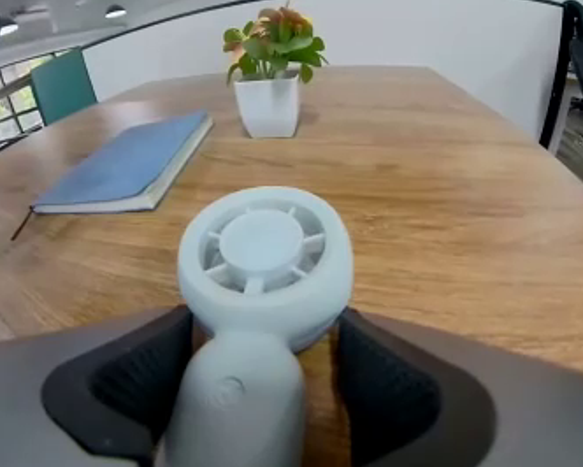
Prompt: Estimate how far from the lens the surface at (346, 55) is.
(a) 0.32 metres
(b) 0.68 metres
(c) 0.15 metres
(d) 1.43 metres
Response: (b)

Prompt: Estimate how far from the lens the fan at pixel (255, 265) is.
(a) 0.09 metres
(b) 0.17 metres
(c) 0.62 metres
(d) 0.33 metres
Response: (a)

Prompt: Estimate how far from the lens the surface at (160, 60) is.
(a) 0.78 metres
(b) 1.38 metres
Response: (a)

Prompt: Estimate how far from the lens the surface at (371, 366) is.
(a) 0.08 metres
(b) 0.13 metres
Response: (a)

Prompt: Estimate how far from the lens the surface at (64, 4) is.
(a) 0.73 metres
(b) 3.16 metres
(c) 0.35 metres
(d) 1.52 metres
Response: (b)

